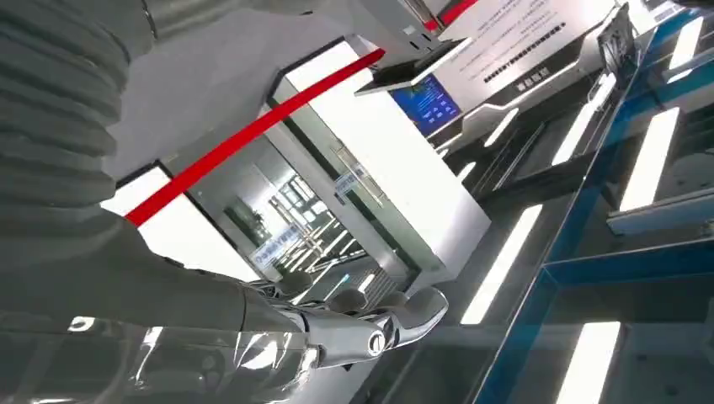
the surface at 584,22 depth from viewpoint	462 cm
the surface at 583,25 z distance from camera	465 cm
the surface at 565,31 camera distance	477 cm
